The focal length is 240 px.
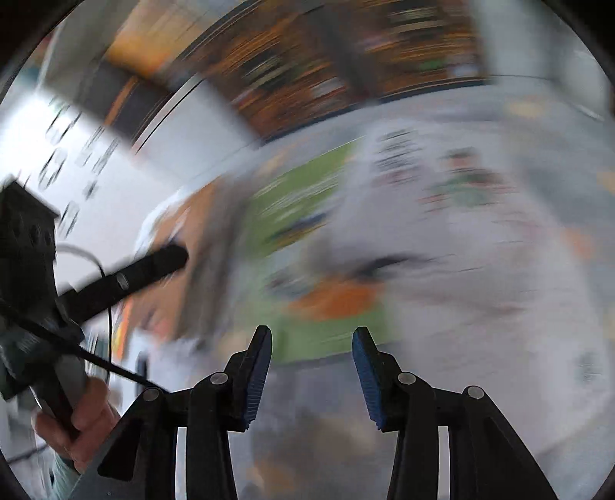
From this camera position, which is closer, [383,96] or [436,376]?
[436,376]

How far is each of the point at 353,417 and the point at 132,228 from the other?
5.719 ft

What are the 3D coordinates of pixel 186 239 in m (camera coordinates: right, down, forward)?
(-0.155, -0.040, 0.270)

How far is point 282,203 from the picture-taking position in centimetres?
26.5

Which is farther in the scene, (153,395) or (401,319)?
(401,319)

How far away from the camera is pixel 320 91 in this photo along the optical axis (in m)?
0.265

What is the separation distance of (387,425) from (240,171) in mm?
419

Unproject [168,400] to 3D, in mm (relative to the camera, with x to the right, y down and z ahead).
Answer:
(-50, 46, 64)

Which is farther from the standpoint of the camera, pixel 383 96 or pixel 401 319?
pixel 383 96

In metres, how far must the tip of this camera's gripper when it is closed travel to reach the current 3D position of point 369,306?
0.066

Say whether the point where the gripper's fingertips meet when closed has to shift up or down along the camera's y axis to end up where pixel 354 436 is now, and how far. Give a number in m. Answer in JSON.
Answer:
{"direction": "down", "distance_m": 0.089}

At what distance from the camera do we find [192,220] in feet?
0.924

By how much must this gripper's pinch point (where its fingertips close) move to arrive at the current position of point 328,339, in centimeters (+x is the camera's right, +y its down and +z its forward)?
(1.3, 1.8, 5.6)

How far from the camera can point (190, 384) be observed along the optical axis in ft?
0.834

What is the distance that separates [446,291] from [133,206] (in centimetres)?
162.1

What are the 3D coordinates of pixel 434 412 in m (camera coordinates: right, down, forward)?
(0.039, 0.045, 0.058)

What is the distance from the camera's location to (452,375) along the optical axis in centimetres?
12.8

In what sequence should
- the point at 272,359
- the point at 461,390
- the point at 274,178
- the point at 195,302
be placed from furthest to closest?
the point at 274,178 > the point at 195,302 > the point at 272,359 > the point at 461,390

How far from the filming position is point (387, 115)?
25.3 centimetres

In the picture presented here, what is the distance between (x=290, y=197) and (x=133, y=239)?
157.8 cm

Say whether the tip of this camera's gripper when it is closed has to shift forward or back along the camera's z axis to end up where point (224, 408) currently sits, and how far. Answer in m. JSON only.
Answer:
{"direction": "back", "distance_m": 0.064}

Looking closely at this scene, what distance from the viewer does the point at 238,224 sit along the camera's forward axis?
30.8 centimetres

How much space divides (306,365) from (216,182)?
25.1 centimetres

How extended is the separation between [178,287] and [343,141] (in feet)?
0.889

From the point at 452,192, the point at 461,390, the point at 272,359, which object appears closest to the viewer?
the point at 461,390

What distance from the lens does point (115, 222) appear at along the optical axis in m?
1.165

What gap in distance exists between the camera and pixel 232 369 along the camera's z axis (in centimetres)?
8.3
